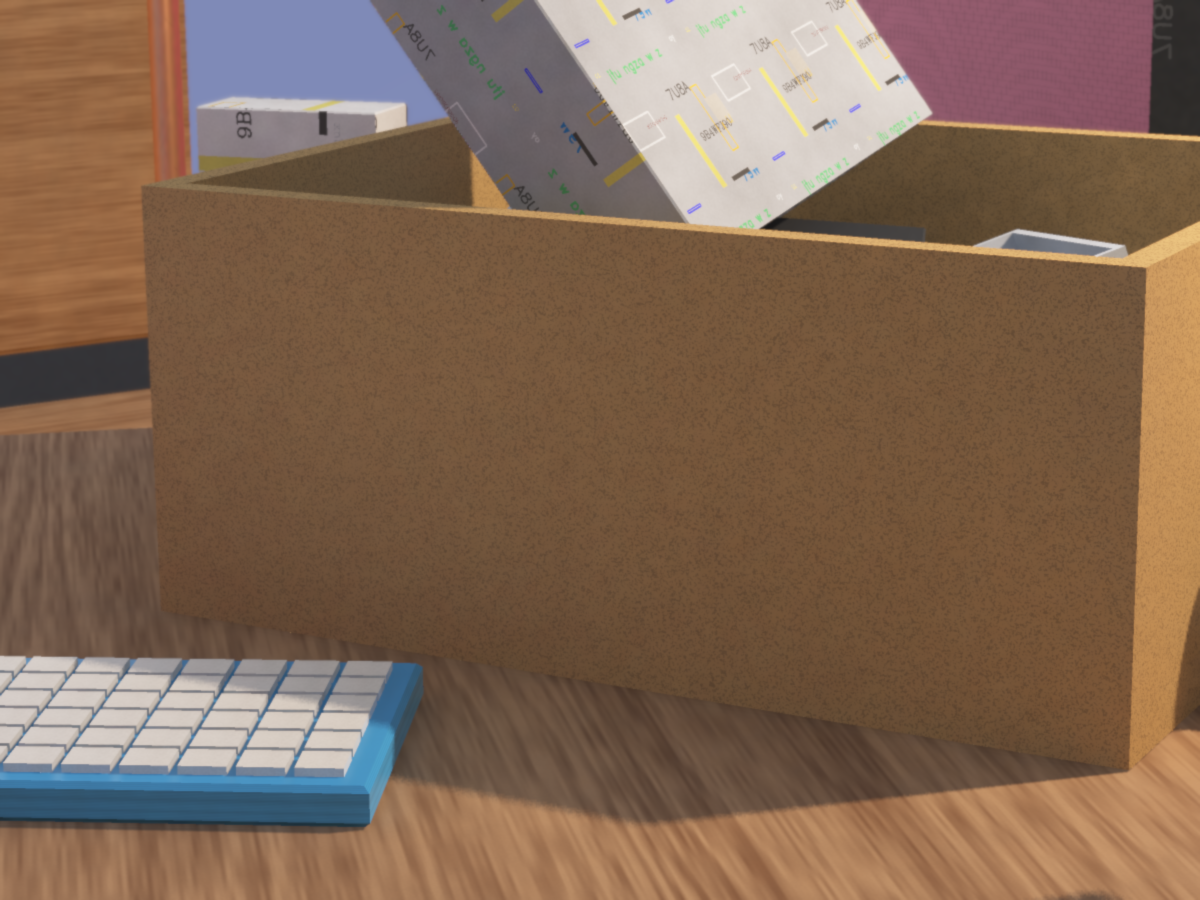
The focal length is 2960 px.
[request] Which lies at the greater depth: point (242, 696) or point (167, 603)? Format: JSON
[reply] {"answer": "point (167, 603)"}
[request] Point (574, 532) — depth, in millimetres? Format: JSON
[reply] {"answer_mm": 1074}
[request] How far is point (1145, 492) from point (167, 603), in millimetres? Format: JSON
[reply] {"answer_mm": 407}
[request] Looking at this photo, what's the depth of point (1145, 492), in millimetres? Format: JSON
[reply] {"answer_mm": 971}
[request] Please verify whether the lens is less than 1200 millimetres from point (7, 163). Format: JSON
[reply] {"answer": false}
